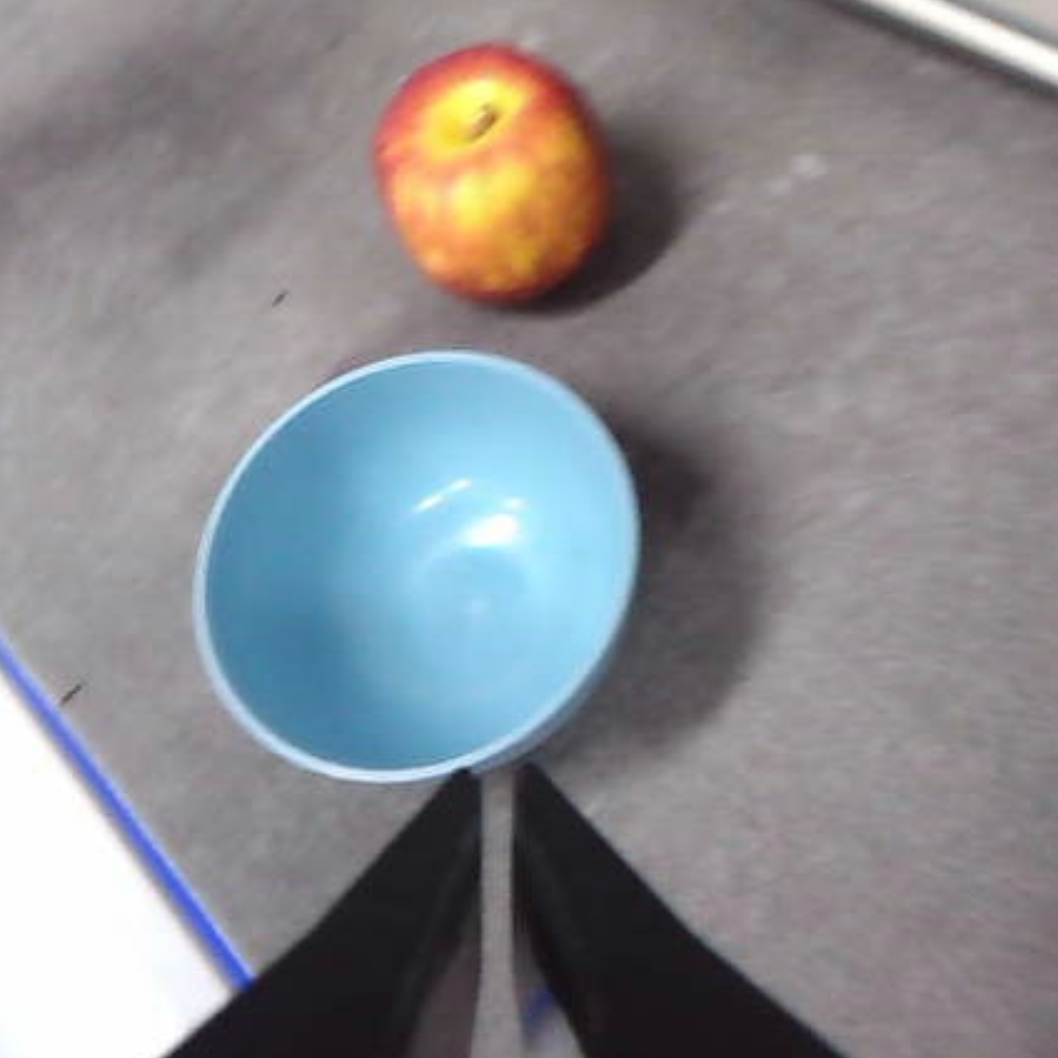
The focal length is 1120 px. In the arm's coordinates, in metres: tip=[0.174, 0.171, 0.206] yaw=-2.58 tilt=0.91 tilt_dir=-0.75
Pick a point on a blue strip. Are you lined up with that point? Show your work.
Blue strip: at (48, 734)
Where the gripper would land if lowered straight down: (720, 993)
Gap right in the image ≈ -0.207 m
Gap up in the image ≈ 0.081 m
Image right, in the arm's axes = (cos(yaw), sin(yaw)) = (cos(-2.58), sin(-2.58)) = (-0.846, -0.533)
Image up, in the arm's axes = (-sin(yaw), cos(yaw)) = (0.533, -0.846)
Move = gap right × image right + gap up × image up = -0.207 × (-0.846, -0.533) + 0.081 × (0.533, -0.846) = (0.218, 0.042) m
New position = tip + move = (0.174, 0.171) + (0.218, 0.042) = (0.392, 0.213) m
Length of the move = √(0.218² + 0.042²) = 0.222 m
Lined up (within 0.02 m)? 0.222 ≥ 0.02, so no
